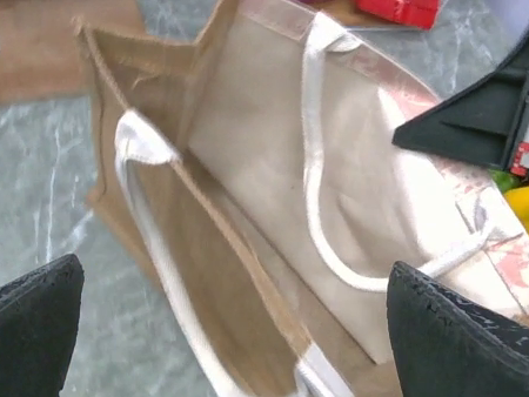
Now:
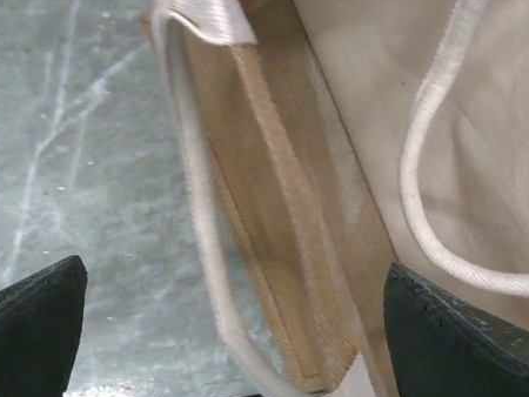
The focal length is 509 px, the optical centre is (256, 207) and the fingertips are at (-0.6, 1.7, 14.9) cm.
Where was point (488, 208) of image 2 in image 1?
[380, 248]
